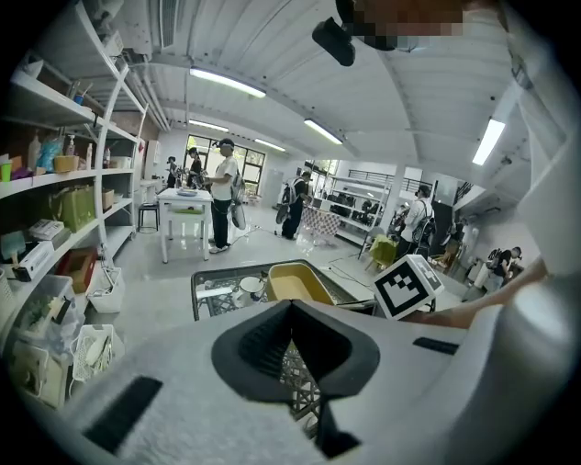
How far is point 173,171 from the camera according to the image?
3.392 meters

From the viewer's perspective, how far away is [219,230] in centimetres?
178.9

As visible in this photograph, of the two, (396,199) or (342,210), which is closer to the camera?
(396,199)

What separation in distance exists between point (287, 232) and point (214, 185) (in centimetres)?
186.1

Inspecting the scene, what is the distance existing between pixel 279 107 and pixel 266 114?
0.584 metres

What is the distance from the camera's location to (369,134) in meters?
2.719

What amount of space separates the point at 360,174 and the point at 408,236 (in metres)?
5.014

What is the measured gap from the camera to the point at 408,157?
2.924m

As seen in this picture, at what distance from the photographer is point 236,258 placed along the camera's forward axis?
1902 millimetres

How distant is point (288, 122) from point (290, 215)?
9.094ft

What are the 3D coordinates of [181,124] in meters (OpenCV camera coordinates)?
(-3.967, -3.945, 3.460)

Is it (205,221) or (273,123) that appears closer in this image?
(205,221)

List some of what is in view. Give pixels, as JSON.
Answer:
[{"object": "container", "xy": [287, 284]}]

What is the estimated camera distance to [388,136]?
2.431m

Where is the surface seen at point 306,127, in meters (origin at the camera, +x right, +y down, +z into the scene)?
(0.447, -2.977, 3.357)

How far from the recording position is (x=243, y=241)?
2.472m

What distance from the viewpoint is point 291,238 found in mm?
3211
